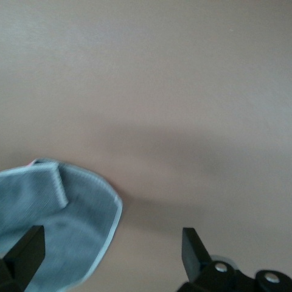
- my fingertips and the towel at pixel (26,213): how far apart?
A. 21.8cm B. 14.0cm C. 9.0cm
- B
